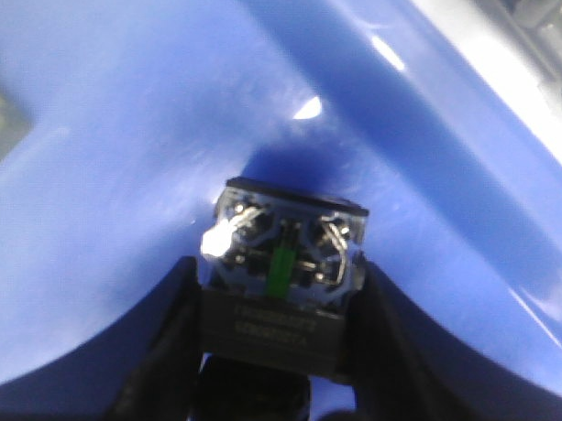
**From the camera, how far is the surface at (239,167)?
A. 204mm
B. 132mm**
B.

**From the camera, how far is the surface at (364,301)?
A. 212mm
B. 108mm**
B.

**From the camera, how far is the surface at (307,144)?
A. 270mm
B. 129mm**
B.

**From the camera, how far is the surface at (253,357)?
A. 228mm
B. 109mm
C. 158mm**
B.

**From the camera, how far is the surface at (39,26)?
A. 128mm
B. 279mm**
A.

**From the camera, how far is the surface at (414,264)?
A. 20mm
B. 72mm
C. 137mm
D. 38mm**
C.

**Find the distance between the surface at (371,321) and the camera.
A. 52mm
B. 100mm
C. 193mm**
B.

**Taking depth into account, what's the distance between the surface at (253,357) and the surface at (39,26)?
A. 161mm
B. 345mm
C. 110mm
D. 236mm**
C.

